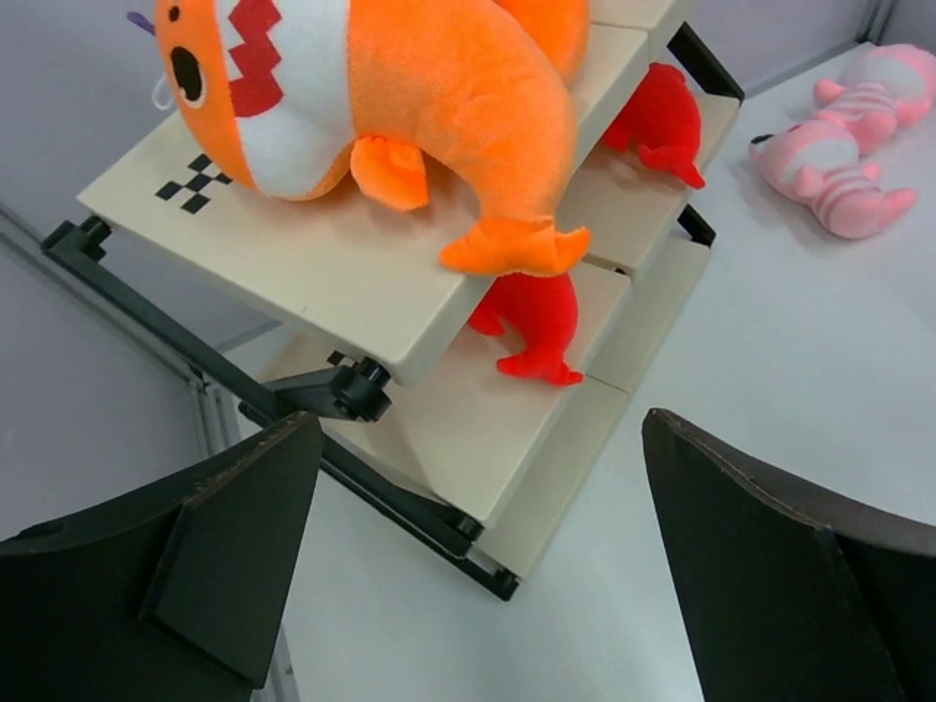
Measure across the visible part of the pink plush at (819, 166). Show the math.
Physical size ≈ 16.6 cm
Edges: (783, 133), (886, 228)
Apparent size = √((886 − 783)² + (228 − 133)²) = 140 px
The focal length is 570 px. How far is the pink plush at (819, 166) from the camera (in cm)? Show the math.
Depth = focal length × physical size ÷ apparent size = 570 × 16.6 ÷ 140 = 67.6 cm
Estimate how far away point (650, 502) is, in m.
0.594
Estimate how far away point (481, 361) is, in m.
0.452
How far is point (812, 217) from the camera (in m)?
0.734
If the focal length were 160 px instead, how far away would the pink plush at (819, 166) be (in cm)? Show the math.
Depth = focal length × physical size ÷ apparent size = 160 × 16.6 ÷ 140 = 19.0 cm
